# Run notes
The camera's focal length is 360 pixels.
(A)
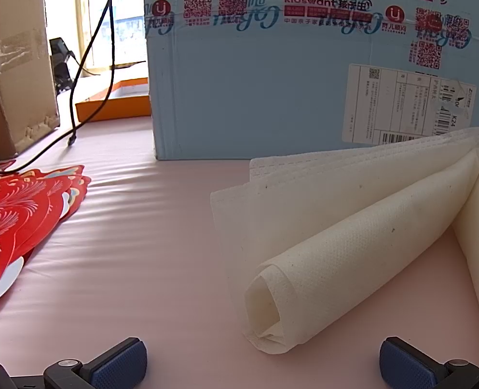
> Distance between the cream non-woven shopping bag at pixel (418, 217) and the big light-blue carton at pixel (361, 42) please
Approximately 7.5in
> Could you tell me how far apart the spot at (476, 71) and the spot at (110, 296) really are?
Approximately 13.8in
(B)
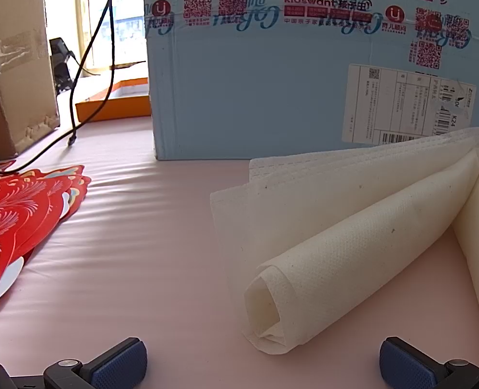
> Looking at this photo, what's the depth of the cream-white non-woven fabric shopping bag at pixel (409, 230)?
Approximately 6.0in
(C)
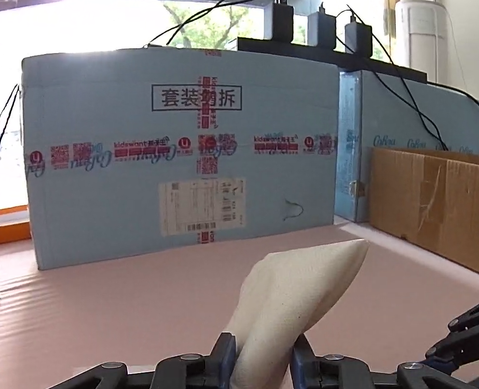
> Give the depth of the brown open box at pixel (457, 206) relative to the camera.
Approximately 16.5in
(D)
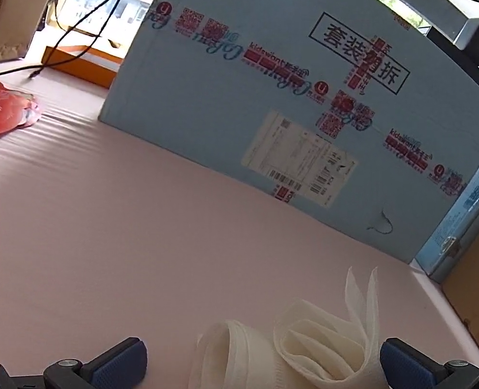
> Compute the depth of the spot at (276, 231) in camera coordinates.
Approximately 14.0in
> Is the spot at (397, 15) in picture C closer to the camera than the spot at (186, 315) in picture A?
Nope
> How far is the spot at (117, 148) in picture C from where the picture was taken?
Approximately 17.5in
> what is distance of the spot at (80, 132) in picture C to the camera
Approximately 16.6in
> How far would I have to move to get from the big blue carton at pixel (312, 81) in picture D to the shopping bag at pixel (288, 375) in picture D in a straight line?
Approximately 13.3in
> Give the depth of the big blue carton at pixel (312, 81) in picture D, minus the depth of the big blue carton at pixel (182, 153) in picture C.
-3.5in
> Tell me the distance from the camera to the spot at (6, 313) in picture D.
Approximately 5.1in
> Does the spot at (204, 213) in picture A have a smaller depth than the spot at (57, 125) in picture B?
Yep
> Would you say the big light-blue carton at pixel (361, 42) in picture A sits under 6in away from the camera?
Nope
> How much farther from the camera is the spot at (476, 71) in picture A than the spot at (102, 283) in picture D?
3.7in
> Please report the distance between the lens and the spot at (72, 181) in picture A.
Approximately 12.5in
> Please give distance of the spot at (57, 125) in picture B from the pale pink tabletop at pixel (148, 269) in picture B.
Approximately 16.6in
